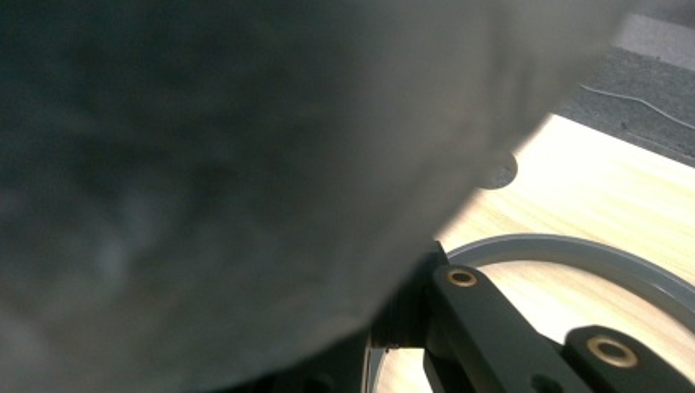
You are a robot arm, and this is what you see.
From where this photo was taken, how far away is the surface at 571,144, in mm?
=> 309
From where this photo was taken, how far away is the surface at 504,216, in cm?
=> 28.4
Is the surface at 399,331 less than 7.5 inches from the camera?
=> yes
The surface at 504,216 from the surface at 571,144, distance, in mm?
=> 96
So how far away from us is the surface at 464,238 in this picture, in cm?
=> 27.9
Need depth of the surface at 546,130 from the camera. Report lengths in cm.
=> 32.0
